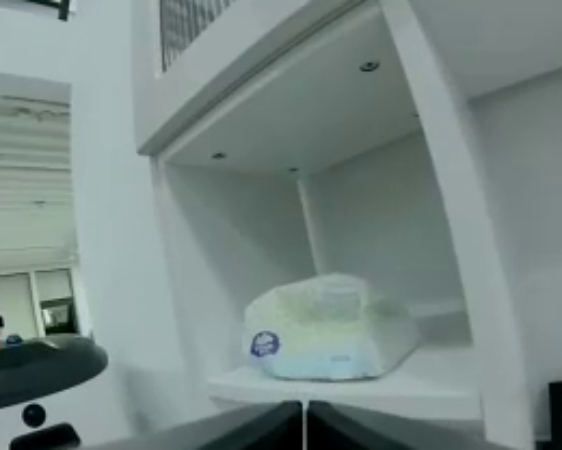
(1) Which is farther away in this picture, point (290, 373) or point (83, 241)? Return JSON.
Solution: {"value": "point (83, 241)"}
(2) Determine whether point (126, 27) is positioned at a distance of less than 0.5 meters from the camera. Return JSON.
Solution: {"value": false}
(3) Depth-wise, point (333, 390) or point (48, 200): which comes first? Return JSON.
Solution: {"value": "point (333, 390)"}
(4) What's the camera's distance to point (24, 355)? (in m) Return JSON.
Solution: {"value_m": 0.626}
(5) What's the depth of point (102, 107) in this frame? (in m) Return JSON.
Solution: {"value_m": 1.189}
